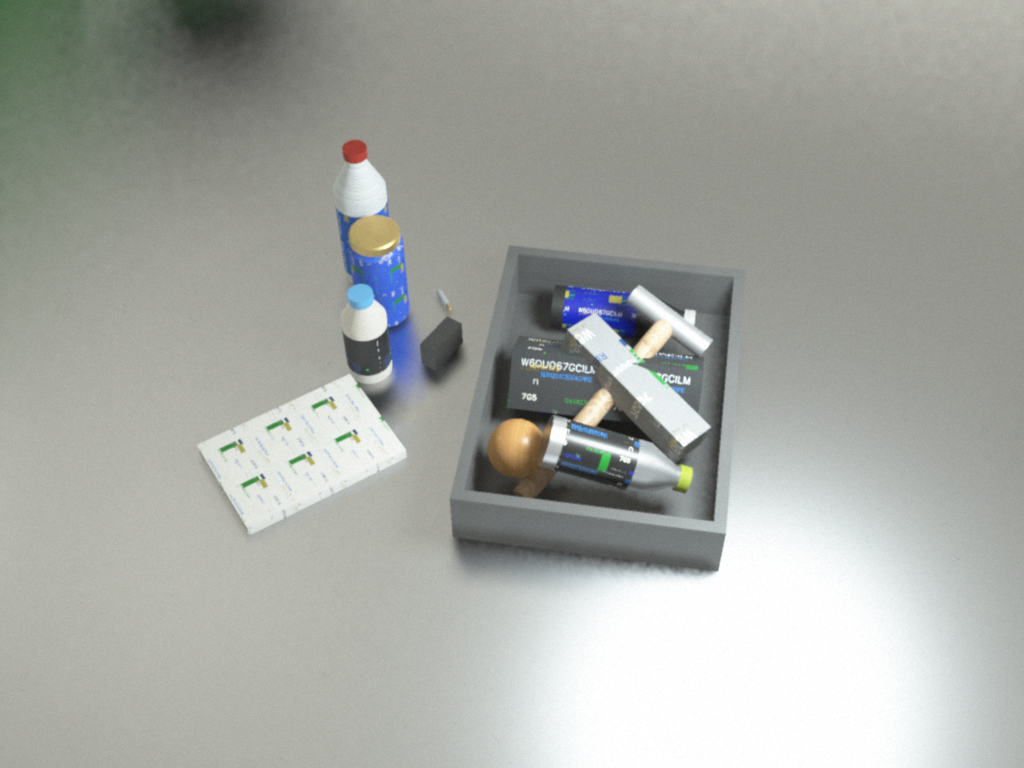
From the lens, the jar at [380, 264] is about 1.7 m away.
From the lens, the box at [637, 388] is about 1.6 m away.
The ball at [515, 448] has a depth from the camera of 1.5 m.
